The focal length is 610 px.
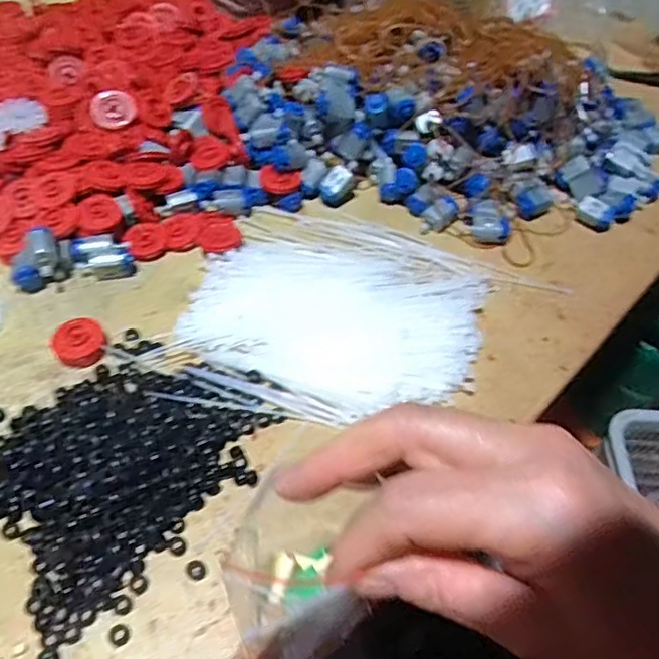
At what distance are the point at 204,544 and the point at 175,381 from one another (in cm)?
10.1

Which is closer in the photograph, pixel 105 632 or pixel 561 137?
pixel 105 632

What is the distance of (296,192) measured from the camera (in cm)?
47.3

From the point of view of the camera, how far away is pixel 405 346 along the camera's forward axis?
15.47 inches

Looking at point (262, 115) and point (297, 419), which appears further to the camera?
point (262, 115)

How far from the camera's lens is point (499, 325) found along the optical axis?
0.424 m

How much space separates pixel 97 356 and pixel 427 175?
28.0 centimetres

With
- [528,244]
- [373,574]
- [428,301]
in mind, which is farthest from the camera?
[528,244]

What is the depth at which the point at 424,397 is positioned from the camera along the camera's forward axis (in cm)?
37.7

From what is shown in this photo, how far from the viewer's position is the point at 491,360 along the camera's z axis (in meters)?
0.406

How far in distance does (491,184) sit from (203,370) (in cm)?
26.3

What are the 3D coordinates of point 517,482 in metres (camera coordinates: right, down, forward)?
(0.054, 0.044, 0.175)

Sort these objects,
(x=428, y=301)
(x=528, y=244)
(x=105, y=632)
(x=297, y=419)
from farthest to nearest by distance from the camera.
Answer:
(x=528, y=244), (x=428, y=301), (x=297, y=419), (x=105, y=632)

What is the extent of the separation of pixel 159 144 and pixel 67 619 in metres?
0.355

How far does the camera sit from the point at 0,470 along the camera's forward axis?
0.342 m

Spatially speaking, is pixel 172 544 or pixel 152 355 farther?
pixel 152 355

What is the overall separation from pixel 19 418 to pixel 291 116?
29.5cm

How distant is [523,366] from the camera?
40.2cm

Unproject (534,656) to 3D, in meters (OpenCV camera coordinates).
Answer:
(0.062, 0.099, 0.185)

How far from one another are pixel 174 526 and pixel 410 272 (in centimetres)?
23.6

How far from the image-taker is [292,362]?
391 millimetres

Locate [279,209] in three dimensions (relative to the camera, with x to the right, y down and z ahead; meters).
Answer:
(-0.039, -0.093, 0.476)

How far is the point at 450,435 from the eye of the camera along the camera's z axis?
0.193 metres
